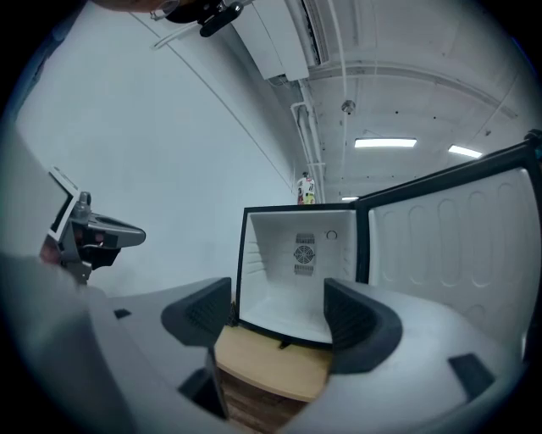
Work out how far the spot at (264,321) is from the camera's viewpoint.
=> It's about 0.397 m away.
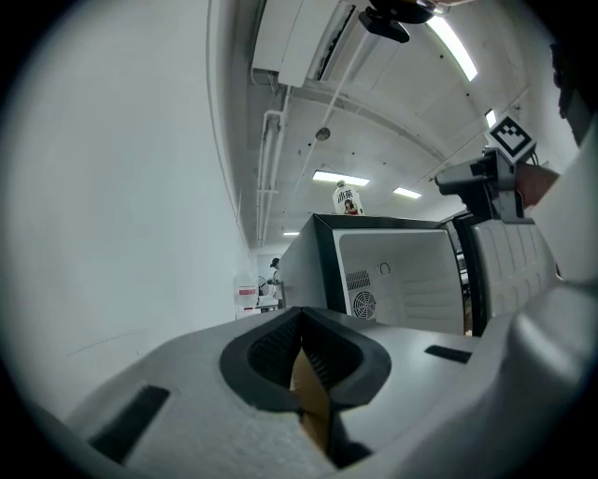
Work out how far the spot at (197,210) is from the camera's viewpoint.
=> It's about 0.653 m away.
